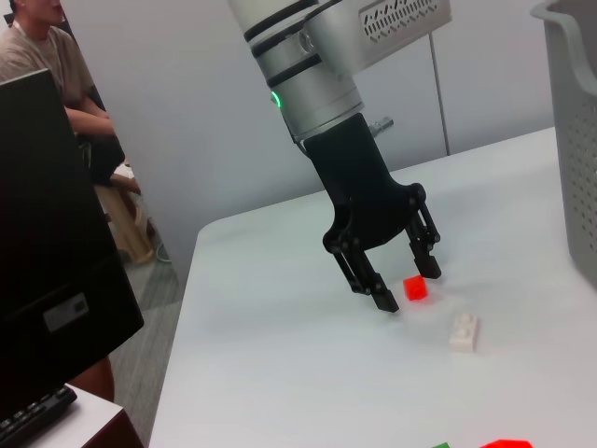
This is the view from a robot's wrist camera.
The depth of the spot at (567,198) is 40.8 centimetres.
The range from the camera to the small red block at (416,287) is 45.5 centimetres.
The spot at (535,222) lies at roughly 50.8 centimetres from the camera.
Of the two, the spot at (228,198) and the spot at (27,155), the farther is the spot at (228,198).
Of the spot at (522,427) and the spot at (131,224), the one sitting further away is the spot at (131,224).
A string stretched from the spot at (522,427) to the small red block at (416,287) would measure 15.0 centimetres.
